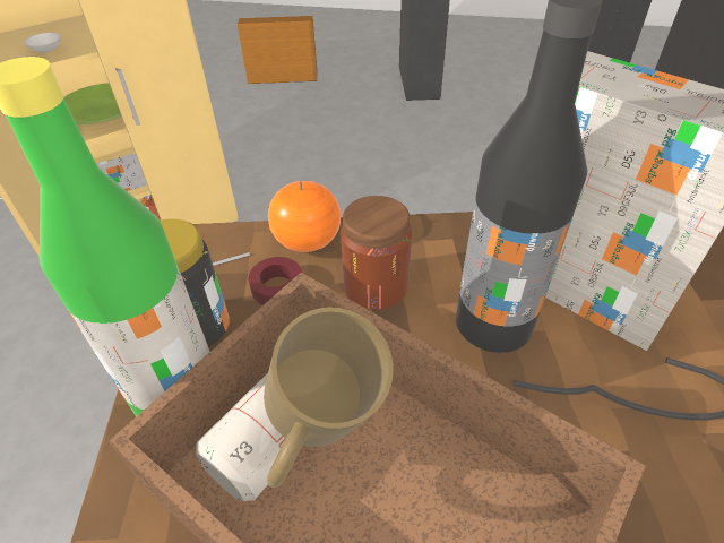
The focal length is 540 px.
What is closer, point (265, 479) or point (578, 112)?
point (265, 479)

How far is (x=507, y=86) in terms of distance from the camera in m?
2.636

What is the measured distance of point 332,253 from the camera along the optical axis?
1.976 feet

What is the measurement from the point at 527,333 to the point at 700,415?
0.502 feet

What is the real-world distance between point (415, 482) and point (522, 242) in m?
0.203

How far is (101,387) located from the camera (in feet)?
4.853

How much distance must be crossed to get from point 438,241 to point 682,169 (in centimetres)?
27.1

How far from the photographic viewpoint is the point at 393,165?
2.187 metres

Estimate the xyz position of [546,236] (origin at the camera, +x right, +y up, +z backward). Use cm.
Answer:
(13.8, 2.6, -40.1)

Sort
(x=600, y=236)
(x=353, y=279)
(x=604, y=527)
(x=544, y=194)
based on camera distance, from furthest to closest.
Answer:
(x=353, y=279) → (x=600, y=236) → (x=544, y=194) → (x=604, y=527)

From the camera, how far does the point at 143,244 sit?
1.086 feet

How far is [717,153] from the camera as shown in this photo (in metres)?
0.366

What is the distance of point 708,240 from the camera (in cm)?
40.4

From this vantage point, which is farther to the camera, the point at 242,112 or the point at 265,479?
the point at 242,112

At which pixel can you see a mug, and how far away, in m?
(324, 381), 0.410 m

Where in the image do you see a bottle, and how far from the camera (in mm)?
[101,246], 314 mm

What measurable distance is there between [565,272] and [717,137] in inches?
7.24

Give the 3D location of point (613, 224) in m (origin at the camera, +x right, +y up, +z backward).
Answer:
(0.212, 0.039, -0.451)

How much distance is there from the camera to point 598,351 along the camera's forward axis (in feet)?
1.653
